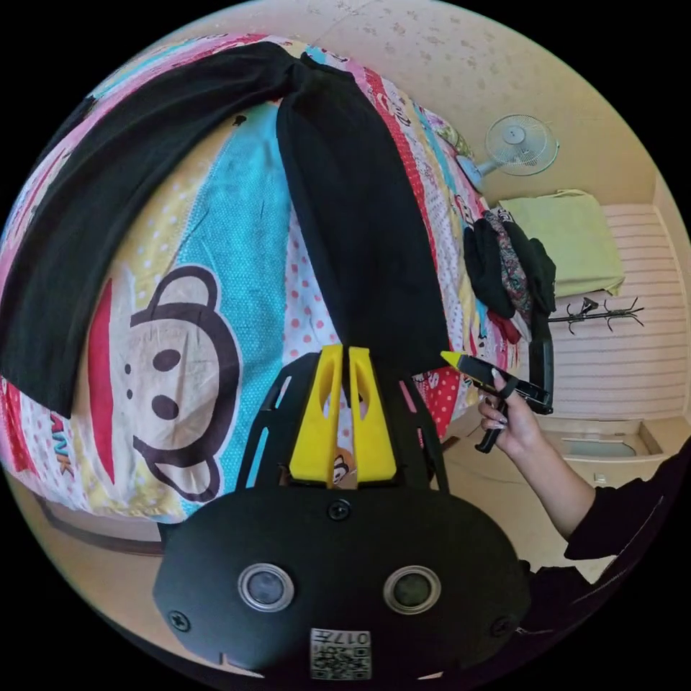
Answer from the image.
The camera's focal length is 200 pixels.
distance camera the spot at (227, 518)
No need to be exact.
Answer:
The distance between the camera and the spot at (227, 518) comes out to 0.04 m.
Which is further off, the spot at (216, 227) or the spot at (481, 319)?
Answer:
Between the spot at (216, 227) and the spot at (481, 319), the more distant from the lens is the spot at (481, 319).
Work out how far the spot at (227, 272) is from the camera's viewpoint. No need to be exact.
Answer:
The z-distance from the camera to the spot at (227, 272) is 0.15 m.
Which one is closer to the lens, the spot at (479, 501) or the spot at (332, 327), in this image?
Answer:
The nearer to the camera, of the spot at (479, 501) and the spot at (332, 327), is the spot at (332, 327).
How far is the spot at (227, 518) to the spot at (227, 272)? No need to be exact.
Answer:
The estimated distance from the spot at (227, 272) to the spot at (227, 518) is 0.17 m.
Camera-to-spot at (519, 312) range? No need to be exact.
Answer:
The camera is separated from the spot at (519, 312) by 0.51 m.
